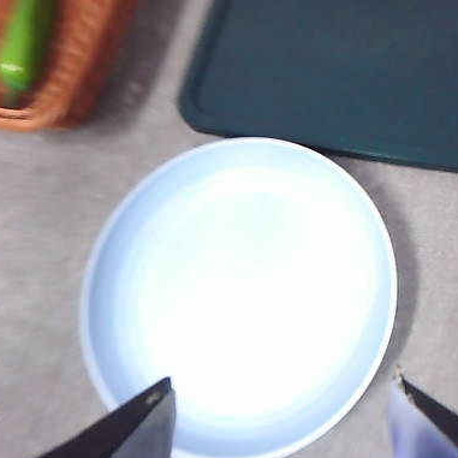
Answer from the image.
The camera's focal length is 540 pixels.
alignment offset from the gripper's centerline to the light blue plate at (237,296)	29 mm to the left, 58 mm down.
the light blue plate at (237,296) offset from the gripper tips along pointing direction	215 mm.
